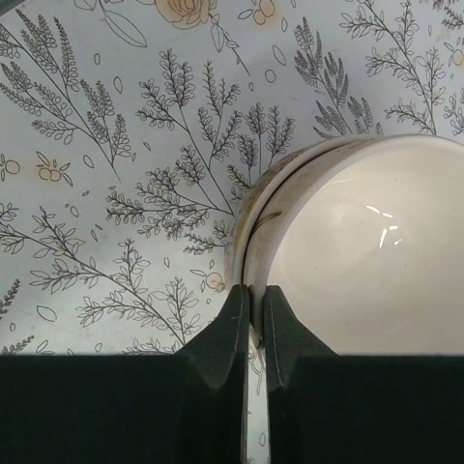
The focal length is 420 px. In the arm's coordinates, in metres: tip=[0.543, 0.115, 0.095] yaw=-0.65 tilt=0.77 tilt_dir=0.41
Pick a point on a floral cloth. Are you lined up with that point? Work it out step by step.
Floral cloth: at (64, 152)
Where the gripper would land if lowered vertically: (199, 243)
Error right in the image ≈ -0.060 m
Error up in the image ≈ 0.047 m
Image right, in the arm's axes = (cos(yaw), sin(yaw)) = (cos(-0.65), sin(-0.65)) = (0.796, -0.605)
Image up, in the arm's axes = (-sin(yaw), cos(yaw)) = (0.605, 0.796)
Move = error right * image right + error up * image up = -0.060 * (0.796, -0.605) + 0.047 * (0.605, 0.796) = (-0.019, 0.074) m
Target = tip + move = (0.543, 0.115) + (-0.019, 0.074) = (0.524, 0.189) m
Distance to move = sqrt((-0.019)^2 + 0.074^2) = 0.076 m
Lined up (within 0.02 m)? 0.076 >= 0.02, so no
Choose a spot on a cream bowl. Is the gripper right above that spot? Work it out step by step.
Cream bowl: at (383, 242)
Where the gripper would land if lowered vertically: (199, 243)
Error right in the image ≈ 0.076 m
Error up in the image ≈ 0.005 m
Image right, in the arm's axes = (cos(yaw), sin(yaw)) = (cos(-0.65), sin(-0.65)) = (0.796, -0.605)
Image up, in the arm's axes = (-sin(yaw), cos(yaw)) = (0.605, 0.796)
Move = error right * image right + error up * image up = 0.076 * (0.796, -0.605) + 0.005 * (0.605, 0.796) = (0.064, -0.042) m
Target = tip + move = (0.543, 0.115) + (0.064, -0.042) = (0.607, 0.073) m
Distance to move = sqrt(0.064^2 + (-0.042)^2) = 0.077 m
Lined up (within 0.02 m)? 0.077 >= 0.02, so no
